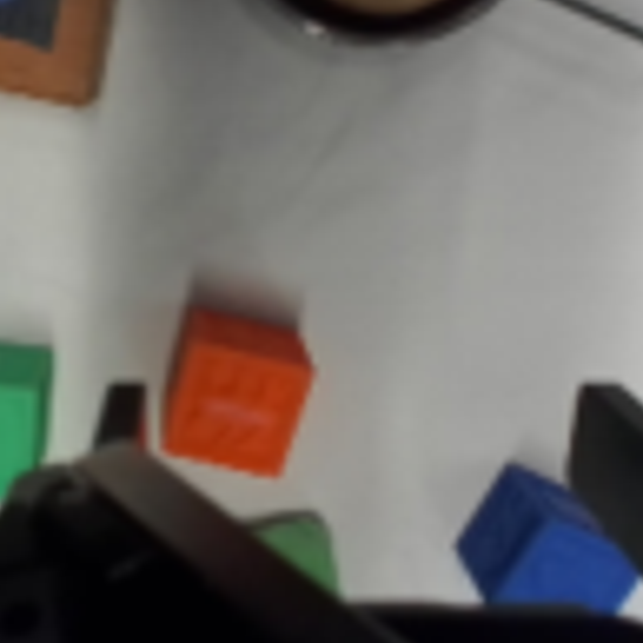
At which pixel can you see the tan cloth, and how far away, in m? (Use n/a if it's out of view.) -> n/a
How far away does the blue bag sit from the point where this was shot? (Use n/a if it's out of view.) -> n/a
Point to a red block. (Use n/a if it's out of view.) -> [241, 387]
